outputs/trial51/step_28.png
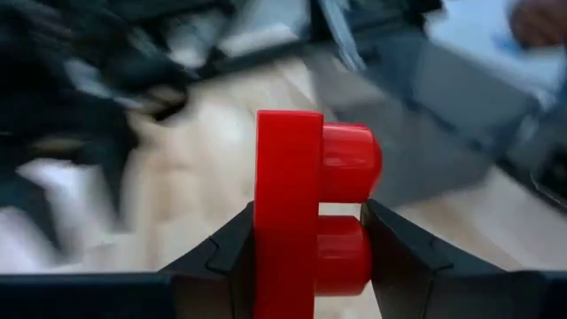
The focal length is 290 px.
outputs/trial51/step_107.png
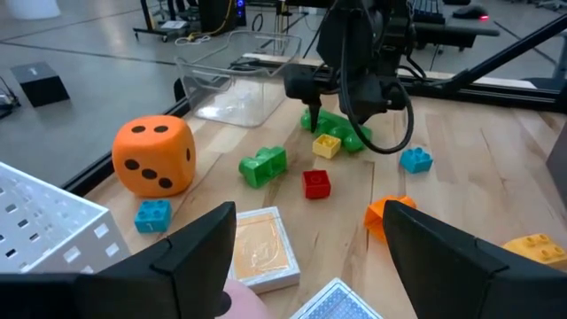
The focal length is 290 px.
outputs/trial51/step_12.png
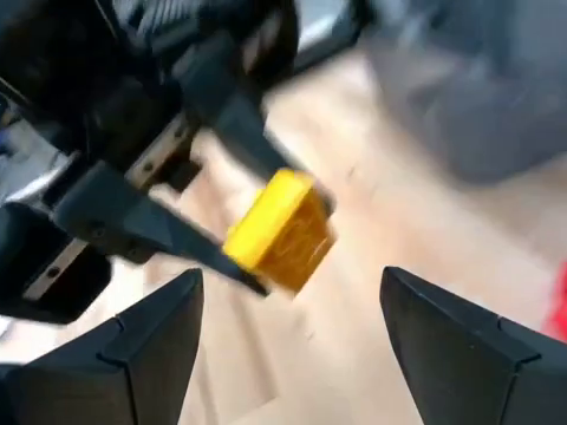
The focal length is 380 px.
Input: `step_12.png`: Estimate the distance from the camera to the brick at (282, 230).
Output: ~4.4 inches.
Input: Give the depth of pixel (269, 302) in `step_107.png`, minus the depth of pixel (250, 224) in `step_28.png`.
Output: 6.9 inches.
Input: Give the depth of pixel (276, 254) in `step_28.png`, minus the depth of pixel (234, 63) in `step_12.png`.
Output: -2.9 inches.
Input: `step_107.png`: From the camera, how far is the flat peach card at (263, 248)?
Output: ~11.2 inches.
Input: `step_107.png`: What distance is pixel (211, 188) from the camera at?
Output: ~15.2 inches.
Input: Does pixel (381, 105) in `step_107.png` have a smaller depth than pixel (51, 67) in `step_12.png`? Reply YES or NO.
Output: NO.
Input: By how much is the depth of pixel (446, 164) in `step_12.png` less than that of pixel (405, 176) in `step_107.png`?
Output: 4.2 inches.
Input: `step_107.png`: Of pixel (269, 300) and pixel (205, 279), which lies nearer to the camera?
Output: Pixel (205, 279).
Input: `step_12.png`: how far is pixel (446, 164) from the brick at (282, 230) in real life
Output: ~9.1 inches.
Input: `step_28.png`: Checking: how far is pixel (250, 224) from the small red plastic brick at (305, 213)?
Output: ~0.7 inches.
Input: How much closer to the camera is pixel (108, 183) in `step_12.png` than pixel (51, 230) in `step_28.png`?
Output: 1.0 inches.
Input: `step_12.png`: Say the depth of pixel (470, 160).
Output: ~11.0 inches.
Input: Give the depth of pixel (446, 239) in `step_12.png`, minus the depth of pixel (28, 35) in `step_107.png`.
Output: -141.4 inches.
